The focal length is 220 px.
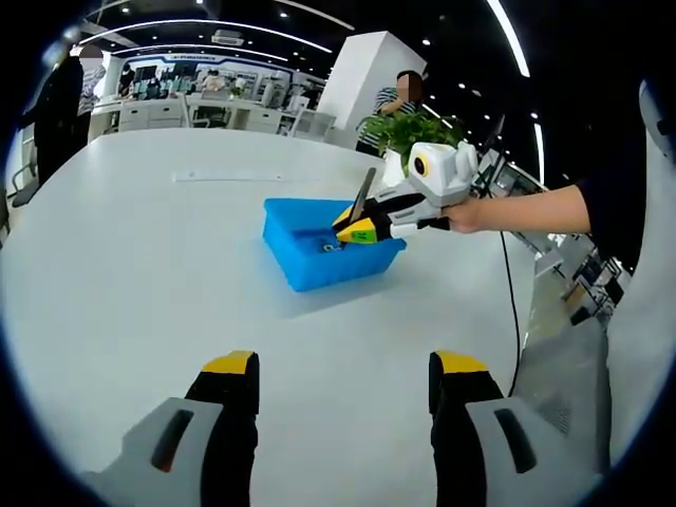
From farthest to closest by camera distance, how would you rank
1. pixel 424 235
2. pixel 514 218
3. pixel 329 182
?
1. pixel 329 182
2. pixel 424 235
3. pixel 514 218

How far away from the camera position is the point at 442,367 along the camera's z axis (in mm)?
86

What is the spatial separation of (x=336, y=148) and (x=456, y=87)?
4031mm

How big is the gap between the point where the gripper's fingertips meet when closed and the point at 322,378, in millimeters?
70

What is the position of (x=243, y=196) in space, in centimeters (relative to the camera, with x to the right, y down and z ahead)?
(-17.3, -10.0, 35.4)

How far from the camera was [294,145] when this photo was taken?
826 mm

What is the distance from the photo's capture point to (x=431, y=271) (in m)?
0.379

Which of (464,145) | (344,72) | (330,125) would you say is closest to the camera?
(464,145)

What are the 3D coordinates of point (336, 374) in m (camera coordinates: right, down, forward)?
(-0.005, 0.103, 0.173)

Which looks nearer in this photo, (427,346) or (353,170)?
(427,346)

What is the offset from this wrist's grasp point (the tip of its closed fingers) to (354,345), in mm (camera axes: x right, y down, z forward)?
(8, 30, 89)

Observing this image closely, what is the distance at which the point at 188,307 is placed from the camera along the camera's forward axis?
16.4 centimetres

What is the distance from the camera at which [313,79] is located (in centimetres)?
422.4

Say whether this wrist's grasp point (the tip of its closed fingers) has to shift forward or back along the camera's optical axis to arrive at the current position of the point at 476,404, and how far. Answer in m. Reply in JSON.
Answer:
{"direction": "back", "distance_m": 0.060}

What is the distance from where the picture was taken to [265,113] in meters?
2.101

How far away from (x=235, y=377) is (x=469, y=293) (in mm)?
414

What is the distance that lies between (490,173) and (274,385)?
2130 mm

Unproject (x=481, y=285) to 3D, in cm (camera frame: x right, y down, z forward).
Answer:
(30.1, 6.8, 41.6)

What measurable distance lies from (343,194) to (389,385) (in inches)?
17.39

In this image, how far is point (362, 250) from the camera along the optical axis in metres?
0.250

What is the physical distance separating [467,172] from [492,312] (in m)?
0.287

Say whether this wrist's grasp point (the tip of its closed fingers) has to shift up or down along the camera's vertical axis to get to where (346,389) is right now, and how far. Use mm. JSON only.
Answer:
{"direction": "down", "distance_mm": 55}

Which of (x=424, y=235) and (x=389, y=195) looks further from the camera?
(x=424, y=235)

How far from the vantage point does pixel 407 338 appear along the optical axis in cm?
23.5

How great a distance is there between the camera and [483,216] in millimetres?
259

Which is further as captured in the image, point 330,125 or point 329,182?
point 330,125

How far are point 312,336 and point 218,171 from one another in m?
0.403
